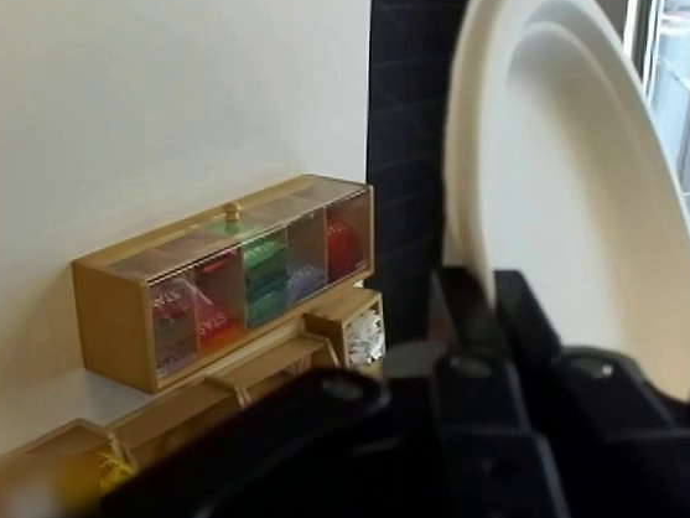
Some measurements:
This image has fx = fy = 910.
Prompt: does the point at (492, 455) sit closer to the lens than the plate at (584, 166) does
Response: Yes

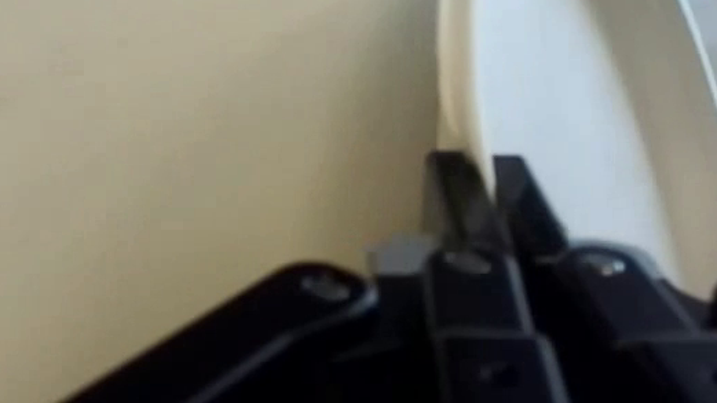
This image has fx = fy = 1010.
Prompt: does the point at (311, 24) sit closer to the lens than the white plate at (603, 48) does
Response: Yes

